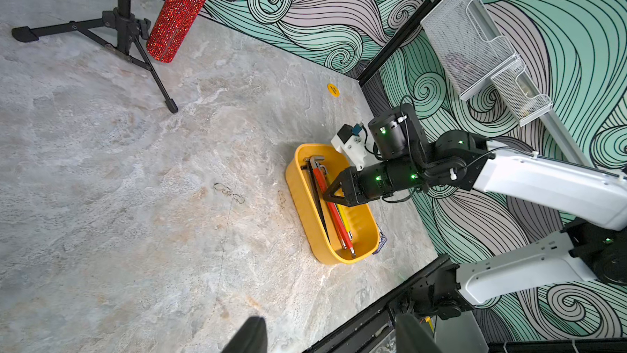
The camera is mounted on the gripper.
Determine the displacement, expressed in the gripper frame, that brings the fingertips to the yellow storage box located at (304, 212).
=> left: 53 millimetres, down: 157 millimetres, forward: 340 millimetres
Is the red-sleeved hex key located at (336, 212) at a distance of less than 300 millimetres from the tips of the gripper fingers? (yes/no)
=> no
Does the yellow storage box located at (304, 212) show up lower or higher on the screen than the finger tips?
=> higher
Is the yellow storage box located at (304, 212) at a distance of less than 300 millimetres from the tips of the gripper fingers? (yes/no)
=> no
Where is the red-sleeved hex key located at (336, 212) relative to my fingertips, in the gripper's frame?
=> right: 11 millimetres, down: 191 millimetres, forward: 396 millimetres
